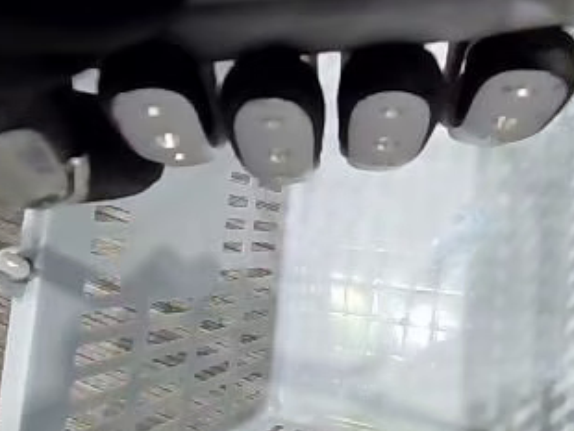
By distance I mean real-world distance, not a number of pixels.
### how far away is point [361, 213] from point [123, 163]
Approximately 28.1 cm.

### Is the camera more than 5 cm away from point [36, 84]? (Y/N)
Y.

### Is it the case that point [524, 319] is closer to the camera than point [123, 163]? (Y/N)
N.

